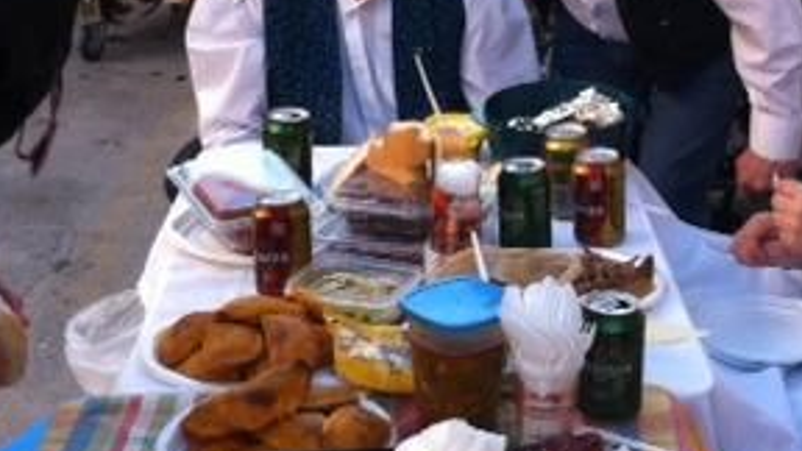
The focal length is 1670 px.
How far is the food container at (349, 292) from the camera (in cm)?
255.3
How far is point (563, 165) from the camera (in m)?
2.971
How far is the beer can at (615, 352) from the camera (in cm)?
219.1
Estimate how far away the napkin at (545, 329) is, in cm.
208.4
